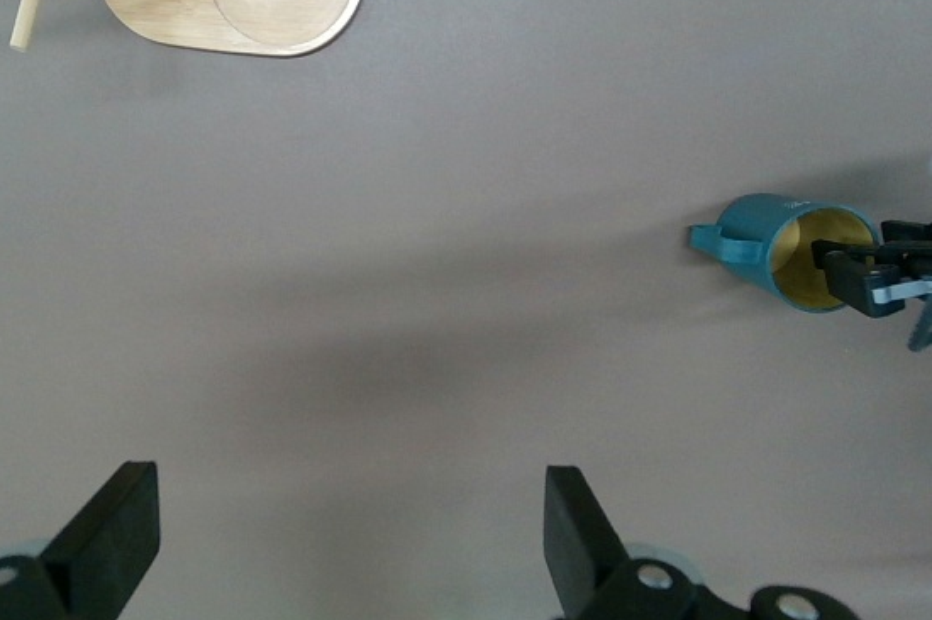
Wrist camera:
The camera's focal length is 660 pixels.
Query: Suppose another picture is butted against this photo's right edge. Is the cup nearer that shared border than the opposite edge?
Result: yes
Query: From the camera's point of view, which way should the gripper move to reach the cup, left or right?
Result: right
